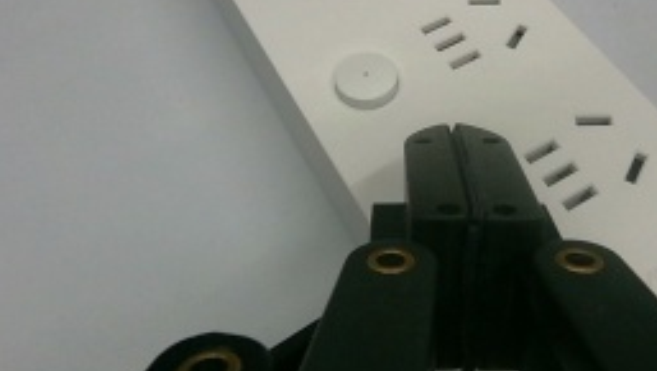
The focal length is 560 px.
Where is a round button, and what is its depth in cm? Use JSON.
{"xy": [366, 72], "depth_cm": 13.0}
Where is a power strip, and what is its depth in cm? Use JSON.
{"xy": [405, 37], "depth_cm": 13.7}
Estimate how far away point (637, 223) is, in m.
0.111
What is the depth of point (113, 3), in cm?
18.9
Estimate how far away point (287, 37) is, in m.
0.138
